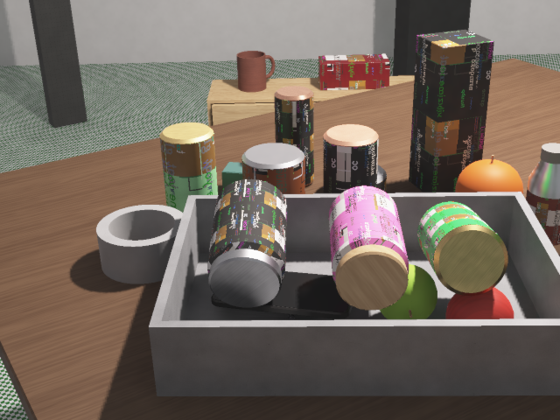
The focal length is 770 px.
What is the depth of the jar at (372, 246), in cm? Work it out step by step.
Physical size ~ 6.8 cm
Edge pixels: (331, 253), (403, 242)
Size in pixels = sqrt((403 - 331)**2 + (253 - 242)**2) = 73 px
Distance = focal length * physical size / size in pixels = 770 * 6.8 / 73 = 71.7 cm
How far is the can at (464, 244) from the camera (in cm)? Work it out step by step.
Physical size ~ 6.3 cm
Edge pixels: (436, 273), (486, 223)
Size in pixels = sqrt((486 - 436)**2 + (273 - 223)**2) = 71 px
Distance = focal length * physical size / size in pixels = 770 * 6.3 / 71 = 68.3 cm
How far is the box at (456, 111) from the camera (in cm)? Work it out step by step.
Physical size ~ 9.4 cm
Edge pixels: (413, 109), (486, 113)
Size in pixels = sqrt((486 - 413)**2 + (113 - 109)**2) = 73 px
Distance = focal length * physical size / size in pixels = 770 * 9.4 / 73 = 99.2 cm
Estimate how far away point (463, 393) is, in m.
0.68
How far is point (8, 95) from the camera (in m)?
3.57
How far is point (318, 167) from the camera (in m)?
1.14
